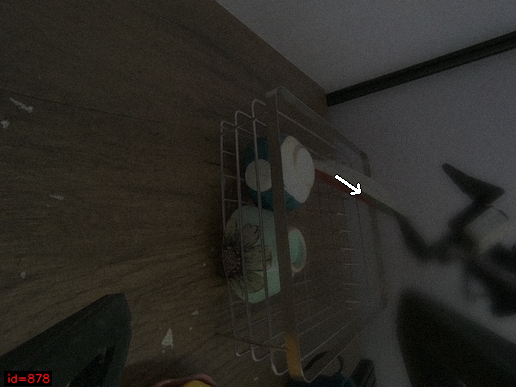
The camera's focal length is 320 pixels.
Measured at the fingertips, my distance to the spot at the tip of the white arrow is 0.419 m.
